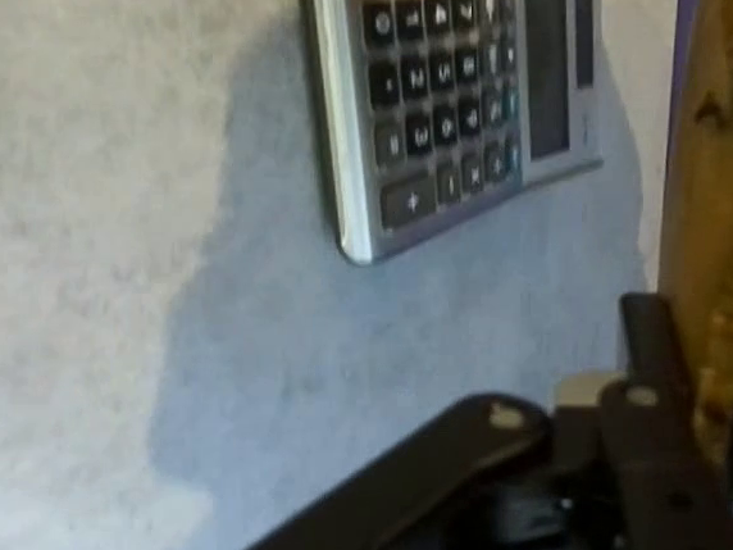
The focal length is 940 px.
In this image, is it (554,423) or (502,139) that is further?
(502,139)

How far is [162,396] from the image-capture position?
0.755 feet

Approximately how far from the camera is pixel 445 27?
28.2cm

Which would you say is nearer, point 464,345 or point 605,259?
point 464,345

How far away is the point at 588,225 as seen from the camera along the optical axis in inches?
17.06

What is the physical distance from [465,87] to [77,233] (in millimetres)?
138

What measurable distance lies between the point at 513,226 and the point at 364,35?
133mm

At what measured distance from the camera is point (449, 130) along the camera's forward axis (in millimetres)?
292

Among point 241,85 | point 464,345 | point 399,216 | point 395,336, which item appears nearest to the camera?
point 241,85

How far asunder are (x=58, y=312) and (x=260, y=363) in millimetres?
66

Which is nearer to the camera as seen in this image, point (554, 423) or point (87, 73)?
point (554, 423)

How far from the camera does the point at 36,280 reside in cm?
19.8

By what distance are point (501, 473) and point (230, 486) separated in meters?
0.155

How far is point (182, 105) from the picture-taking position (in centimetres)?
22.2

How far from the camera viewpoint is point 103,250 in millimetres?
210

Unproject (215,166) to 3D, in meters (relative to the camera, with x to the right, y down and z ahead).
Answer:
(-0.035, -0.026, 0.233)

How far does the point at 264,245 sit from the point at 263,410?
0.045 metres

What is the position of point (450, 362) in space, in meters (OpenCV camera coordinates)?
(0.031, 0.032, 0.342)

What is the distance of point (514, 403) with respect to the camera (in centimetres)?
12.1

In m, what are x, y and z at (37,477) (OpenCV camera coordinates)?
(-0.066, 0.041, 0.206)

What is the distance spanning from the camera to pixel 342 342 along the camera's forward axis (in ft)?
0.937

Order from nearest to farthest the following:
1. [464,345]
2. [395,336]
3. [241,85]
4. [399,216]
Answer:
[241,85], [399,216], [395,336], [464,345]

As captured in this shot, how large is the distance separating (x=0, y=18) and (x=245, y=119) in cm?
6.7
